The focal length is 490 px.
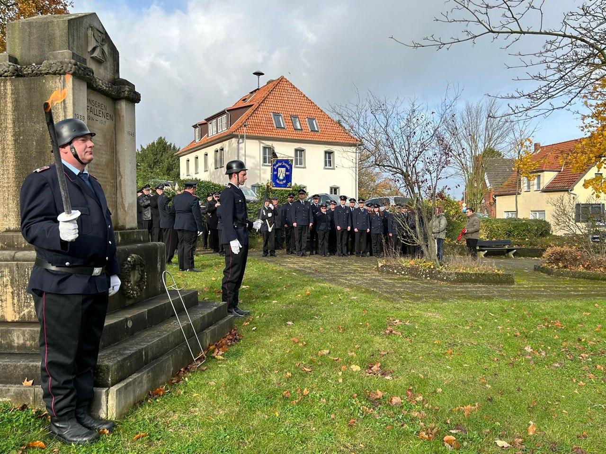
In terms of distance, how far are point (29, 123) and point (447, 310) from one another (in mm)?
6518

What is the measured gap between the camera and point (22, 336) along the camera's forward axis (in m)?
4.34

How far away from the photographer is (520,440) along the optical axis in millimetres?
4234

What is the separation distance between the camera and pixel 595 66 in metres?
7.68

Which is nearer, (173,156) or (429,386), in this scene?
(429,386)

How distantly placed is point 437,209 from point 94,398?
12671 millimetres

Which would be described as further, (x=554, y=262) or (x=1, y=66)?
(x=554, y=262)

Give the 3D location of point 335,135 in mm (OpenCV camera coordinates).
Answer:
(2916, -8238, 44281)

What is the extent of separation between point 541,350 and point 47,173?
6.24 metres

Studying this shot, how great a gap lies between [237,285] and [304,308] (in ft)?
4.09

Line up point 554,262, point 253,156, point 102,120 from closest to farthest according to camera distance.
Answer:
1. point 102,120
2. point 554,262
3. point 253,156

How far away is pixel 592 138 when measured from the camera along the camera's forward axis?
39.3 ft

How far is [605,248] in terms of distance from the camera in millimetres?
15008

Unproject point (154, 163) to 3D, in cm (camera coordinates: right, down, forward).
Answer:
(-1864, -797, 6166)

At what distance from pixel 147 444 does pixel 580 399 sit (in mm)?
4399

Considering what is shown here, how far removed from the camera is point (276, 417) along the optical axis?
4.31 m

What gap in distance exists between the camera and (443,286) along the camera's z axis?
1102 centimetres

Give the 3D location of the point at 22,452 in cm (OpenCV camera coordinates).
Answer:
(-196, 158, 345)

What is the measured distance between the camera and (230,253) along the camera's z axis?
24.5ft

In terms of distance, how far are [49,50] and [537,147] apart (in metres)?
54.7

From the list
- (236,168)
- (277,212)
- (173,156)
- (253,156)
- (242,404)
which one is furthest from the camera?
(173,156)

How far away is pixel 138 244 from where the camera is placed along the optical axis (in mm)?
5891

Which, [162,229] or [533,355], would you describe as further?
[162,229]
